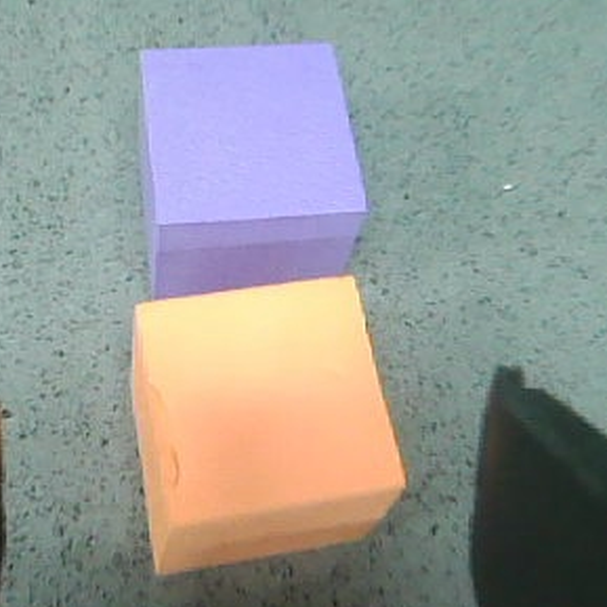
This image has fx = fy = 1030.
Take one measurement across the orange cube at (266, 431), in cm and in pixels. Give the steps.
Real span ≈ 7.3 cm
Edge pixels: (247, 288), (283, 550)
Apparent span = √((283 − 247)² + (550 − 288)²) = 264 px
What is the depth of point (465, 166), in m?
0.373
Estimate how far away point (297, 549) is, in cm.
29.6
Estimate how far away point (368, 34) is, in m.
0.399
